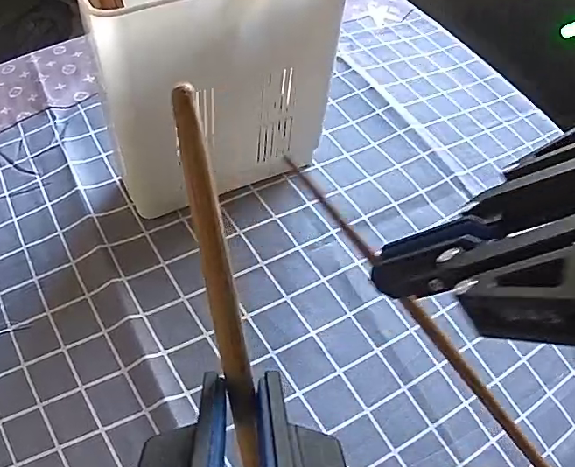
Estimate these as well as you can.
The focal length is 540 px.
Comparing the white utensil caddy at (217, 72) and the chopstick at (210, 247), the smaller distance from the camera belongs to the chopstick.
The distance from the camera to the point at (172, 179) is 32.4 cm.
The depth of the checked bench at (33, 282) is 30.9 cm.
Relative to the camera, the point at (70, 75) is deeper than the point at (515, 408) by 14.6 cm.
